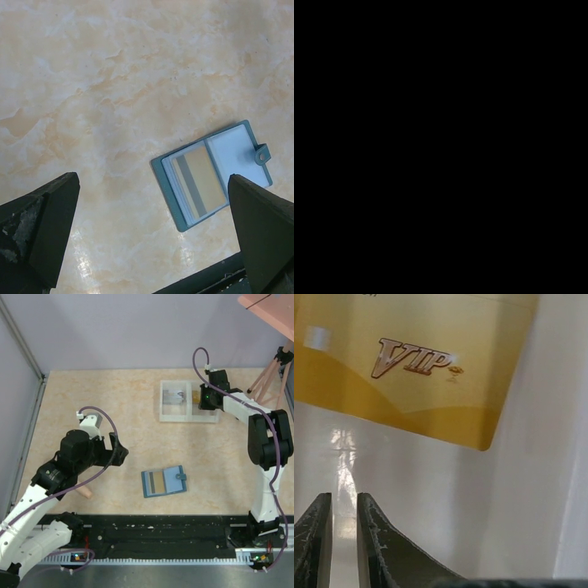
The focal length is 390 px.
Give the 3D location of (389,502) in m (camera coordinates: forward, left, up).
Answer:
(0.181, 0.024, -0.029)

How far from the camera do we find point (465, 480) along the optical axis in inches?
7.12

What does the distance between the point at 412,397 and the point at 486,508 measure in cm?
6.5

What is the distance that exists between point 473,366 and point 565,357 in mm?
48

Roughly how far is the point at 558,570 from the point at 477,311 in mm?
91

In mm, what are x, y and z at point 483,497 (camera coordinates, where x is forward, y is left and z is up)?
(182, -18, -26)

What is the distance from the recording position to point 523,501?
0.18 meters

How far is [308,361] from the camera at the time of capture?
0.480ft

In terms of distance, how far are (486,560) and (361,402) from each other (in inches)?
3.73

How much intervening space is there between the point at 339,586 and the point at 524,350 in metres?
0.14

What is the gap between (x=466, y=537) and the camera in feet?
0.61

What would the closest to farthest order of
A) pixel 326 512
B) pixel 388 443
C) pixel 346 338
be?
pixel 326 512, pixel 346 338, pixel 388 443

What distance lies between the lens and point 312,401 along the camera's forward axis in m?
0.15

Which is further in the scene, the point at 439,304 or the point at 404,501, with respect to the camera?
the point at 404,501

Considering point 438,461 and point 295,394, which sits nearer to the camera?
point 295,394

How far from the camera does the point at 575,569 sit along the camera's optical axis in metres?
0.12

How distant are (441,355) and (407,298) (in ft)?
0.08

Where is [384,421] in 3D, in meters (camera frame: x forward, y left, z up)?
(0.152, 0.022, 0.008)

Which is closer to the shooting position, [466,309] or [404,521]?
[466,309]

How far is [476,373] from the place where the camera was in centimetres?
15.1

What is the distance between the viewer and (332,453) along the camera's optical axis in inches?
6.96

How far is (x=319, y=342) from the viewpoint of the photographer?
14.6 cm

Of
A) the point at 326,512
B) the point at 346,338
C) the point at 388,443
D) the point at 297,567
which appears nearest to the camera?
the point at 297,567
